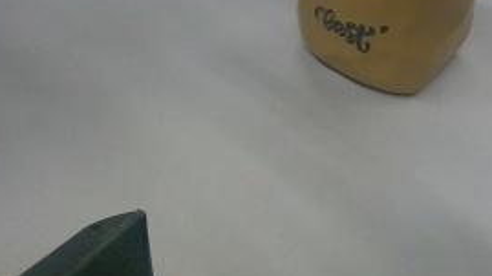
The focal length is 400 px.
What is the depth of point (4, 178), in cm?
18.8
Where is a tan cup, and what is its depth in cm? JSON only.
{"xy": [385, 28], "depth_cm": 16.3}
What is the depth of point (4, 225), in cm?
17.5
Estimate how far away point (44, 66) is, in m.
0.227
